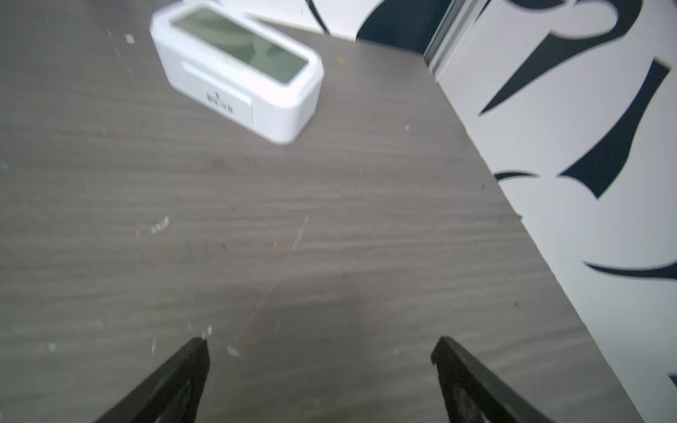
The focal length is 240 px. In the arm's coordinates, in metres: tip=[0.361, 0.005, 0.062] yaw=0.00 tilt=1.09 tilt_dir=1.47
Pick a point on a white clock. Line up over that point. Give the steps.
White clock: at (238, 69)
Going straight down, the gripper lands at: (302, 363)
Error right in the picture ≈ -0.065 m
Error up in the picture ≈ 0.182 m
Picture right, in the arm's axes = (cos(yaw), sin(yaw)) = (cos(0.00), sin(0.00)) = (1.000, 0.000)
Picture up, in the arm's axes = (-sin(yaw), cos(yaw)) = (0.000, 1.000)
Move = error right * picture right + error up * picture up = -0.065 * (1.000, 0.000) + 0.182 * (0.000, 1.000) = (-0.065, 0.182) m
Goal = tip + move = (0.361, 0.005) + (-0.065, 0.182) = (0.296, 0.187) m
Distance to move = sqrt((-0.065)^2 + 0.182^2) = 0.193 m
Lined up before the move (within 0.02 m)? 0.193 >= 0.02, so no
